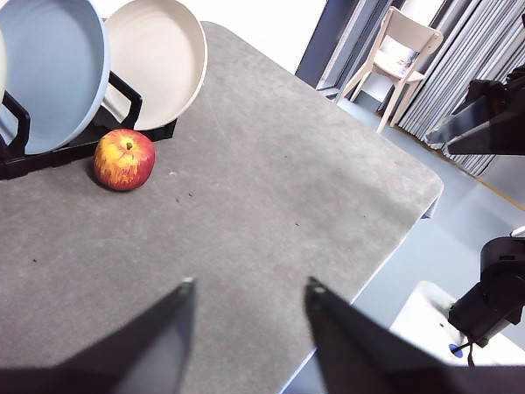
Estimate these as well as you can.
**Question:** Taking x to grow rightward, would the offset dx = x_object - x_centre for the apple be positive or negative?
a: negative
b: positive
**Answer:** a: negative

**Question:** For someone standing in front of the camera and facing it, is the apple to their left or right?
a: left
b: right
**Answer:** b: right

